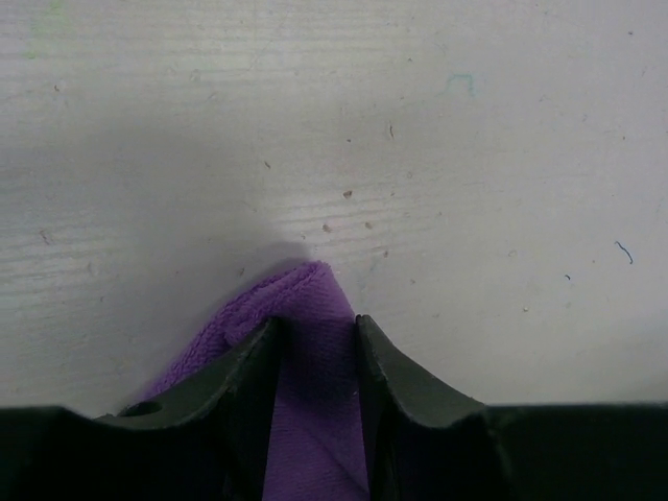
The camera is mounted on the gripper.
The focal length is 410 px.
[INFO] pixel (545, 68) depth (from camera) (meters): 0.176
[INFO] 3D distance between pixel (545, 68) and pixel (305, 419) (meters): 0.180
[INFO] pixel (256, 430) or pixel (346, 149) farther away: pixel (346, 149)
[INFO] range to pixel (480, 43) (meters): 0.161
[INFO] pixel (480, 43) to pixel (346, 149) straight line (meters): 0.071
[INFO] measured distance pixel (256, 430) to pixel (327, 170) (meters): 0.093
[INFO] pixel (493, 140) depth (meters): 0.177
